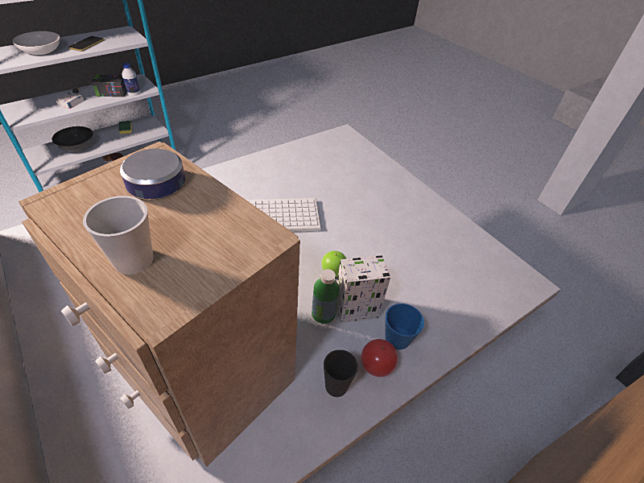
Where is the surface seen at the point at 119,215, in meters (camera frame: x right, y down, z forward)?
(-0.241, -0.031, 0.491)

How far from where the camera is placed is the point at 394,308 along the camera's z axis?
90.8 cm

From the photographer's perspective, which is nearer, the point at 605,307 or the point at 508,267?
the point at 508,267

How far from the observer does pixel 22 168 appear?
2.29 m

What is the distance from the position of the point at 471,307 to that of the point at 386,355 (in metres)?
0.30

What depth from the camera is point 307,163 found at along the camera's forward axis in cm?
137.8

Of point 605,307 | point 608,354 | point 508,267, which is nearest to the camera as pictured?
point 508,267

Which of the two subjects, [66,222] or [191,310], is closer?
[191,310]

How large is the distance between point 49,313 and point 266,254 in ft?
2.23

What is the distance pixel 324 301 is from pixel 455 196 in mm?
1709

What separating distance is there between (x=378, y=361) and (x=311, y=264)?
33.8 centimetres

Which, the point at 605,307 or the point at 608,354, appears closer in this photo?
the point at 608,354

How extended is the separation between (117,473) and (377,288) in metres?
0.58

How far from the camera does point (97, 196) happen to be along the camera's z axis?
0.59 metres

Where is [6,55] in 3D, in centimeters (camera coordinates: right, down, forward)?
(-128.2, -75.6, 167.5)

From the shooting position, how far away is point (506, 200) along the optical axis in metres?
2.38

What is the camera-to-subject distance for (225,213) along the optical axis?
1.905 ft

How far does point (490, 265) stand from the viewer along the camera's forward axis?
1.11 meters

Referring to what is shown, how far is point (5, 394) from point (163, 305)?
1.626 ft

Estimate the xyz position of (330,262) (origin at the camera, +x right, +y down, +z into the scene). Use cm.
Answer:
(2.1, 5.0, 100.7)

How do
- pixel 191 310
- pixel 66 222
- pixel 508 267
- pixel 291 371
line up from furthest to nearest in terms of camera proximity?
pixel 508 267, pixel 291 371, pixel 66 222, pixel 191 310

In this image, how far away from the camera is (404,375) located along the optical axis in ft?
2.86

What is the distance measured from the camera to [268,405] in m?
0.81
